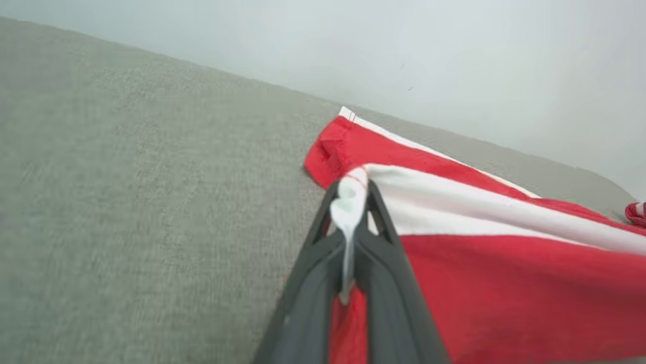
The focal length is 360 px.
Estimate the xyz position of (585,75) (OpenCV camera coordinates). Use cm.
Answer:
(46.7, -18.8, 59.1)

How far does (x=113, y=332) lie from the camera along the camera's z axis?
14.6 cm

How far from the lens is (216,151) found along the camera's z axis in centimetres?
24.6

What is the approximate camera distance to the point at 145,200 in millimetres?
195

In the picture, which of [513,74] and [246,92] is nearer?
[246,92]

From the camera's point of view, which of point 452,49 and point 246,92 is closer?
point 246,92

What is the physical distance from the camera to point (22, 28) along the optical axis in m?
0.300

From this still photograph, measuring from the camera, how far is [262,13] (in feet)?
1.497

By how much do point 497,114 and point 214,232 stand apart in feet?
1.911

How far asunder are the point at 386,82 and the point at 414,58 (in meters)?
0.056

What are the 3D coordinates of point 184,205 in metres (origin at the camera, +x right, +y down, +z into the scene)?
(-0.077, 0.013, 0.202)

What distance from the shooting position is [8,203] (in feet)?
0.550

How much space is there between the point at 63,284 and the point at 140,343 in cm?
4.1

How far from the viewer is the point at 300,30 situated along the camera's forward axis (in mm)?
477

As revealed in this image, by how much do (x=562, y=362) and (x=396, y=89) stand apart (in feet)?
1.410

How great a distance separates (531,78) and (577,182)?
0.189 m

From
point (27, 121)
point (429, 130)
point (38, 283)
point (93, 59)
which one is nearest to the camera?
point (38, 283)

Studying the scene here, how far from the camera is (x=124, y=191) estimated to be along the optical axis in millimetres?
195

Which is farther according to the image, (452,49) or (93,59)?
(452,49)

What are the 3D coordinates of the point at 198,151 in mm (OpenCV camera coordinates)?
(-82, -20, 238)

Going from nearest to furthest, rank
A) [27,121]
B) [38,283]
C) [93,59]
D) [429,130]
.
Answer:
[38,283] < [27,121] < [93,59] < [429,130]

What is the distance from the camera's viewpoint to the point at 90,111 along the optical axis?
0.768 ft

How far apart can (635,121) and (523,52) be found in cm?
34.8
